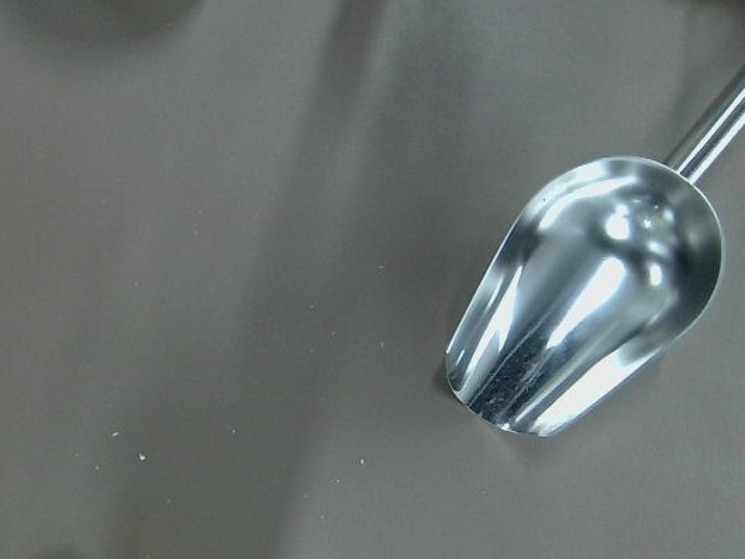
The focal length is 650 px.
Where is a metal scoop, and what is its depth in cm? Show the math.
Location: (602, 272)
Edge pixels: (557, 178), (680, 334)
Span in the image = sqrt((680 - 557)^2 + (334 - 178)^2) = 199 px
Actual span ≈ 9.5 cm
Depth = focal length * actual span / span in the image = 650 * 9.5 / 199 = 31.0 cm
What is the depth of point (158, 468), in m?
0.35
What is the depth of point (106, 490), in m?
0.35
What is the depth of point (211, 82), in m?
0.38
